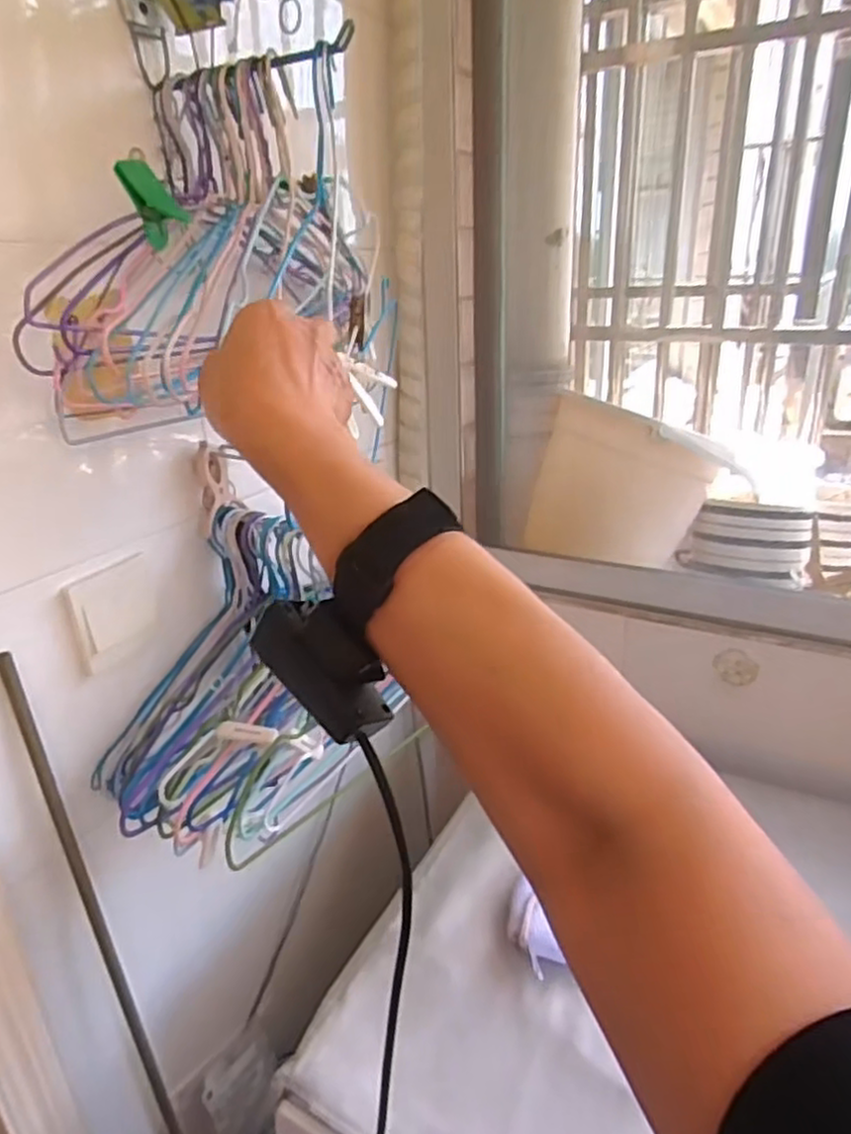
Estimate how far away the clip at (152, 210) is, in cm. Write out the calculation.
Endpoints: (113, 165), (169, 232)
Actual size ≈ 6.0 cm
Size in the image = √((169 - 113)² + (232 - 165)²) = 87 px
Focal length ≈ 700 px
Depth = focal length · actual size / size in the image = 700 · 6.0 / 87 = 48.3 cm
